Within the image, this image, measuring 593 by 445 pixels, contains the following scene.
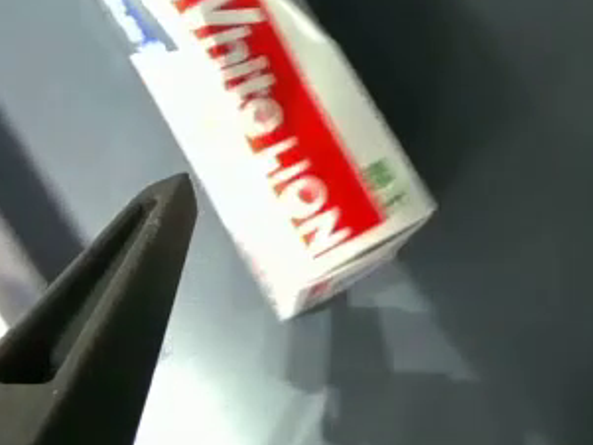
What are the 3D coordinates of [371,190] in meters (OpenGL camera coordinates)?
(0.022, 0.009, -0.185)

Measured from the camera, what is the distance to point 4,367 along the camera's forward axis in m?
0.092

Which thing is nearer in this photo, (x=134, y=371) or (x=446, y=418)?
(x=134, y=371)

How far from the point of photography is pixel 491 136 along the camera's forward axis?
0.778ft

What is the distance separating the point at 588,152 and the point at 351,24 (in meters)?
0.104

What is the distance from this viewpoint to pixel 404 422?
0.211m

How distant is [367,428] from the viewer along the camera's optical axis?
8.27 inches

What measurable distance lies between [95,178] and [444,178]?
4.82 inches

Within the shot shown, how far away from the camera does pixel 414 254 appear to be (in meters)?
0.225

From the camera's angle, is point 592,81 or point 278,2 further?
point 592,81

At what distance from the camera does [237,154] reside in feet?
0.616

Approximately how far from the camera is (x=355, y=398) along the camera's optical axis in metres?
0.213

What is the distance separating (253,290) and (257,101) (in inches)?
2.62

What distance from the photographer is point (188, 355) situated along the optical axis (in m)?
0.217

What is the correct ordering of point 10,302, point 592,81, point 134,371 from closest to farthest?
point 134,371 → point 10,302 → point 592,81

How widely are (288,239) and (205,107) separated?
4.6 centimetres

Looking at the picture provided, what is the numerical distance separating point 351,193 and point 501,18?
0.121 meters

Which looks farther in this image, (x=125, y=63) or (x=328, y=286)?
(x=125, y=63)

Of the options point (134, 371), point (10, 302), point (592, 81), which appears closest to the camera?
point (134, 371)

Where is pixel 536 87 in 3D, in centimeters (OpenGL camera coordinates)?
(9.4, 5.3, -24.3)

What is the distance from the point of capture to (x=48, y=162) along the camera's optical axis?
0.795ft

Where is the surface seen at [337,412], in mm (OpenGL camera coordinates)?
(14, -61, -211)
